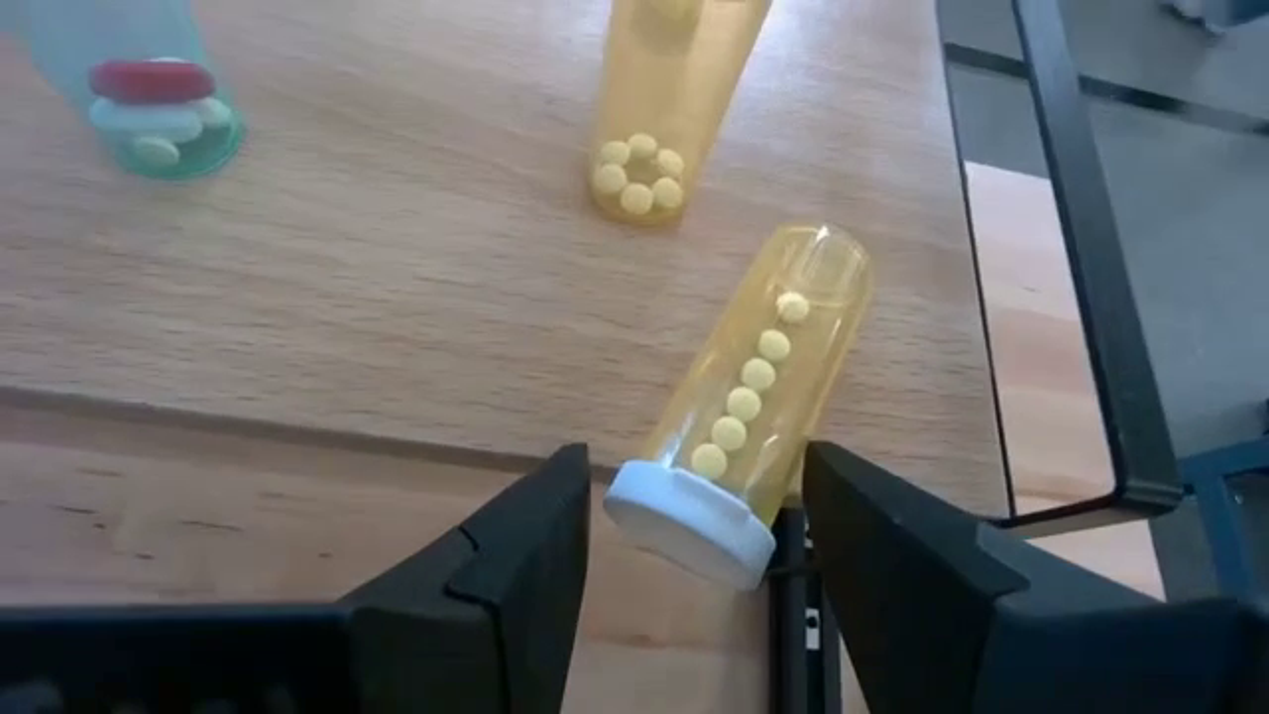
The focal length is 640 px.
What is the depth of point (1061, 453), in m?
0.310
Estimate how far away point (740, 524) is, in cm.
9.7
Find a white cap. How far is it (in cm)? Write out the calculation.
Position in the image: (681, 516)
Edges: (614, 484), (769, 559)
Span in the image = √((769 − 614)² + (559 − 484)²) = 172 px
Real span ≈ 2.6 cm
Distance = focal length × real span ÷ span in the image = 640 × 2.6 ÷ 172 = 9.7 cm
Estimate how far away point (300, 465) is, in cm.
24.1
